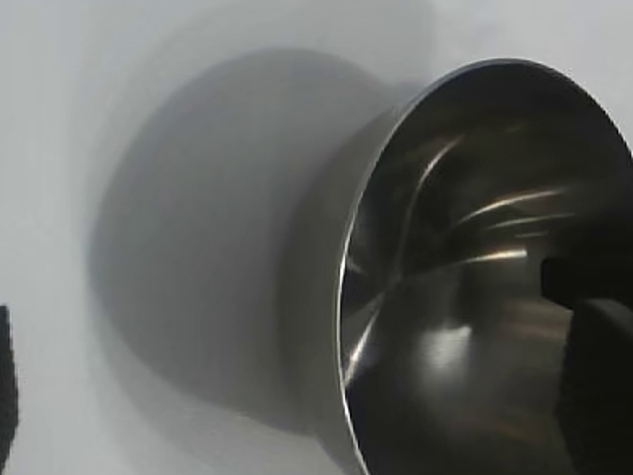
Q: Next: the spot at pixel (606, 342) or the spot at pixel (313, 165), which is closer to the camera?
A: the spot at pixel (606, 342)
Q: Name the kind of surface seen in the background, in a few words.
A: A plain, pale surface
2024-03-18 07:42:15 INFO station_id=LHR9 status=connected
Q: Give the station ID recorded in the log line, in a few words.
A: LHR9
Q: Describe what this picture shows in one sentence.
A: A shiny, rounded metal container, seen from its open side, casts a soft grey shadow on a pale surface, with dark gripper parts at the edges of the view.
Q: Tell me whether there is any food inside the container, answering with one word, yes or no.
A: No
